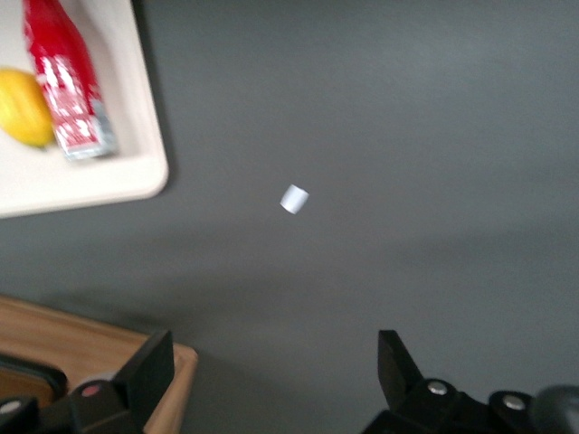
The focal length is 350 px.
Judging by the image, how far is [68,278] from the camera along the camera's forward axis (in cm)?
43.0

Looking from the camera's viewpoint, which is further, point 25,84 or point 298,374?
point 298,374

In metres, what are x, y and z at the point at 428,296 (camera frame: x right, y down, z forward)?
(0.169, 0.099, 0.436)

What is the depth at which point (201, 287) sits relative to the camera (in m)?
0.433

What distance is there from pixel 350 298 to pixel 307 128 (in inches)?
8.43

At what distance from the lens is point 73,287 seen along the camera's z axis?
43.3 cm

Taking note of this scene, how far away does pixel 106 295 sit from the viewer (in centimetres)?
43.5

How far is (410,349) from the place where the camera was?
45.4 centimetres

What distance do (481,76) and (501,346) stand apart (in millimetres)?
340

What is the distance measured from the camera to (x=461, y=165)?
0.398 metres

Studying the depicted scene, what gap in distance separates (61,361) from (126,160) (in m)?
0.228

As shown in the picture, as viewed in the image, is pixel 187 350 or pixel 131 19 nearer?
pixel 131 19

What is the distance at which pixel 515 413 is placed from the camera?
85 millimetres

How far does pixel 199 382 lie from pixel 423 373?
301mm

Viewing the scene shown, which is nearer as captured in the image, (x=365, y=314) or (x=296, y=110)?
(x=296, y=110)

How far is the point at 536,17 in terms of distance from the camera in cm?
36.4

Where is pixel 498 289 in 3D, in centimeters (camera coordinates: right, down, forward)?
(25.8, 9.1, 43.5)

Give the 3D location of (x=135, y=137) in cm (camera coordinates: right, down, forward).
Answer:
(-17.7, -8.9, 38.8)

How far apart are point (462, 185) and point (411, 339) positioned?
206 millimetres

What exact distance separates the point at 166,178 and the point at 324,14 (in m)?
0.248

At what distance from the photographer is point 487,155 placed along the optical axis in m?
0.396
